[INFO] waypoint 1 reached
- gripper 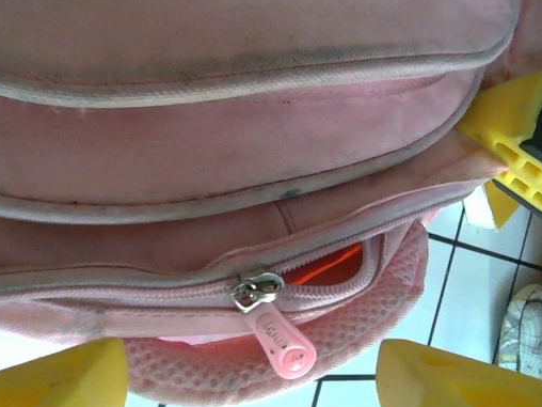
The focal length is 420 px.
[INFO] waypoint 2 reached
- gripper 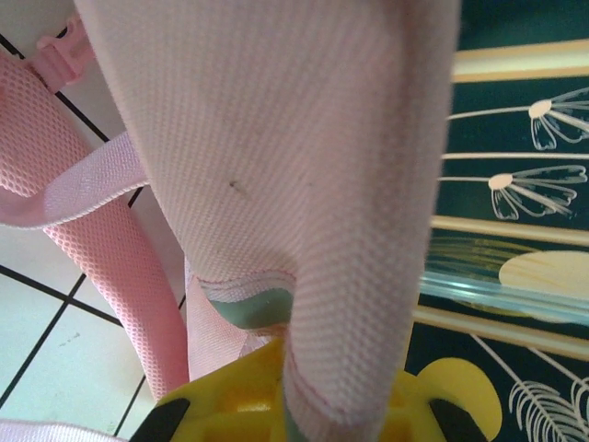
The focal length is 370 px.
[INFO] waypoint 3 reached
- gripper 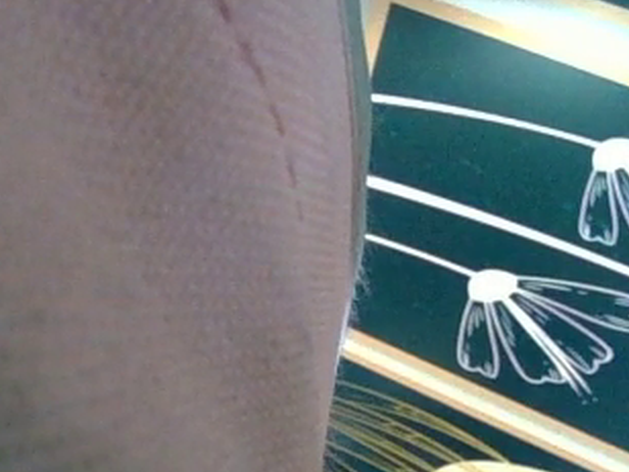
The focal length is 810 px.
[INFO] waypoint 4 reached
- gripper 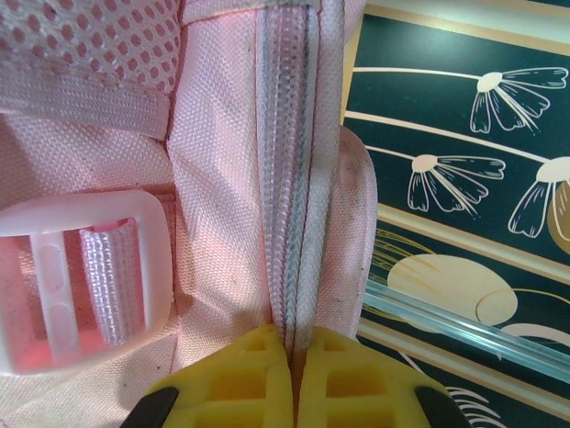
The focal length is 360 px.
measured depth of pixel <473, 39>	40.9 cm
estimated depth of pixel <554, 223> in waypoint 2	61.4 cm
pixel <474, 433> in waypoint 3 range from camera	75.4 cm
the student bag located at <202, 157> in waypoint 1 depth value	11.6 cm
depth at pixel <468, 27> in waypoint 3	51.5 cm
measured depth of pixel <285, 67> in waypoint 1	11.6 cm
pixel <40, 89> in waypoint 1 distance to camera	9.0 cm
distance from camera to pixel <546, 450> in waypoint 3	72.9 cm
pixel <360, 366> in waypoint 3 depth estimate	76.0 cm
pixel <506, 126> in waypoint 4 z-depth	46.5 cm
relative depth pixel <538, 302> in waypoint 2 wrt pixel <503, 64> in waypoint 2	38.7 cm
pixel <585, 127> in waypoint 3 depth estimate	52.6 cm
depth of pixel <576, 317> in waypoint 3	62.4 cm
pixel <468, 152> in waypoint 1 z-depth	18.7 cm
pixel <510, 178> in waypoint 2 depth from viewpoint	56.5 cm
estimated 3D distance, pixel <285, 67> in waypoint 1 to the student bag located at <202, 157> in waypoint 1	3.3 cm
